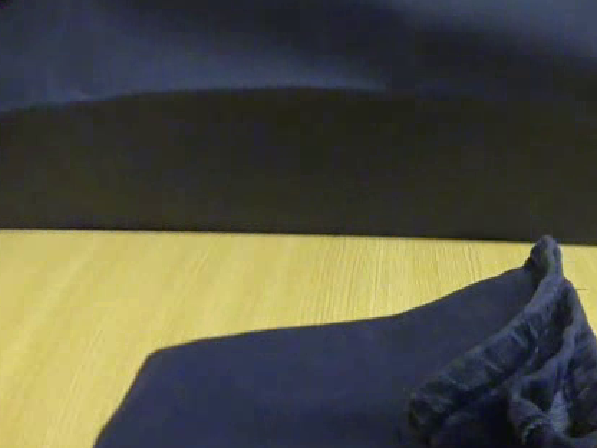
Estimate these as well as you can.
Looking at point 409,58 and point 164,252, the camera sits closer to point 409,58.
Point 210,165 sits 45.3 cm from the camera.
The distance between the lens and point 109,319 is 47.2 cm.
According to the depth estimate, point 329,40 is 35.8 cm from the camera.
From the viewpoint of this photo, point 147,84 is 40.8 cm away.
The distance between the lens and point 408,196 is 44.0 cm.
